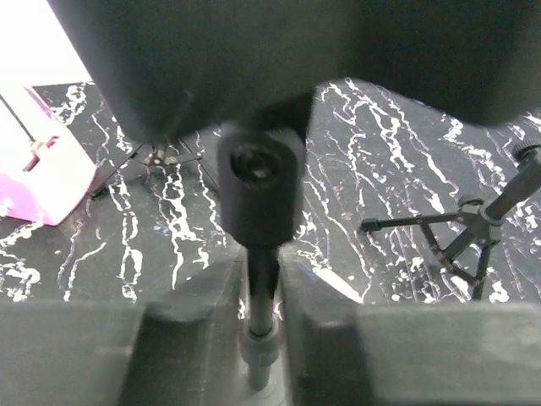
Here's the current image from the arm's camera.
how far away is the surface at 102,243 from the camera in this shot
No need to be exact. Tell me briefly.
About 354mm from the camera.

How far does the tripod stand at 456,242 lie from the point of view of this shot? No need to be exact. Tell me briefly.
Looks like 332mm.

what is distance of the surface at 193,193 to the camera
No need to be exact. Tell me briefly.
Around 405mm.

